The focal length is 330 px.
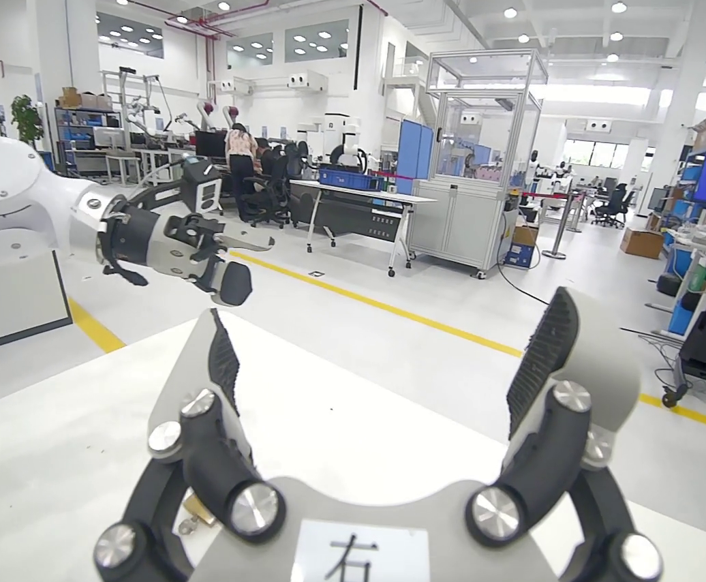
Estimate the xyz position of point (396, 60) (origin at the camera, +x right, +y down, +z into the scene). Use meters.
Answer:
(0.874, -4.485, 6.115)

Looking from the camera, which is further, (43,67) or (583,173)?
(583,173)

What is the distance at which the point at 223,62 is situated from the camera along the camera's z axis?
658.8cm

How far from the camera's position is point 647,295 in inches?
123.34

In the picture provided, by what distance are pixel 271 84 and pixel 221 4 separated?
155.2 cm

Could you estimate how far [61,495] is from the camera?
36.1cm

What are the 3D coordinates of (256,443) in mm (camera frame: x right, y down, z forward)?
(-132, 212, 448)

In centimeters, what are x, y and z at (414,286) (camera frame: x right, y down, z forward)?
(58.5, -4.4, 296.7)

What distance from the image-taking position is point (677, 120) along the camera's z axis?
419.3cm

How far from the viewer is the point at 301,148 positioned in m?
4.753

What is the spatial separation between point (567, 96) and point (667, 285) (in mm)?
4369

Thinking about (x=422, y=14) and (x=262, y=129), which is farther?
(x=262, y=129)

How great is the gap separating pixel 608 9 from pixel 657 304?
172.68 inches

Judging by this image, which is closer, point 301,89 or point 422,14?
point 422,14

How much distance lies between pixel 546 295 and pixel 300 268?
234.7 centimetres

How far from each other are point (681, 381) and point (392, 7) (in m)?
5.448

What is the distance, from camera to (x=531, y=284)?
322.0cm

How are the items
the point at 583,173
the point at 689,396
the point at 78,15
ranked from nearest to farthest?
the point at 689,396
the point at 78,15
the point at 583,173

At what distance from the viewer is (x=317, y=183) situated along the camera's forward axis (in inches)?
138.93

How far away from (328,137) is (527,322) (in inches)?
145.36

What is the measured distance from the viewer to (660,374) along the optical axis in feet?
6.027

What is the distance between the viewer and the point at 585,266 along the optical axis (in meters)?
3.982

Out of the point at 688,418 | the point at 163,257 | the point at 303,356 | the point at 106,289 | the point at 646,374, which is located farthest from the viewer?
the point at 106,289
